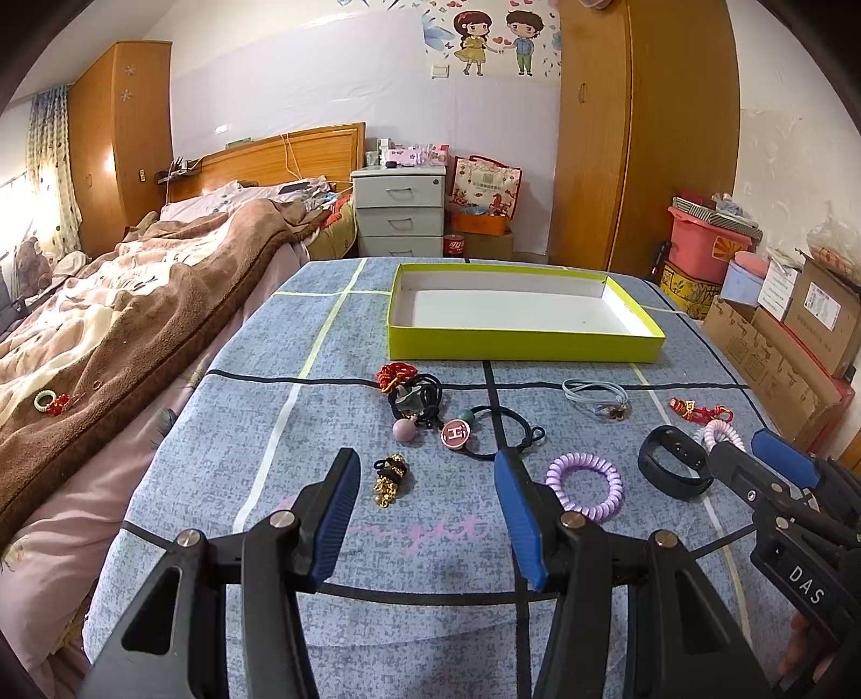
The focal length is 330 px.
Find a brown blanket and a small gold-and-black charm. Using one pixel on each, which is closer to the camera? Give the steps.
Brown blanket: pixel (204, 263), depth ≈ 69.5 cm
Small gold-and-black charm: pixel (390, 469), depth ≈ 18.6 cm
Depths: 18.6 < 69.5
Answer: small gold-and-black charm
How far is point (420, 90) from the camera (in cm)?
128.0
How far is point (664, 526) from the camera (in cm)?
15.2
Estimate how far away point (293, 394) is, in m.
0.247
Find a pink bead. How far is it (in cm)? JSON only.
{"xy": [404, 428], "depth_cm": 21.2}
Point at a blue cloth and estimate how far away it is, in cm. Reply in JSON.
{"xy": [444, 537], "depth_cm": 15.8}
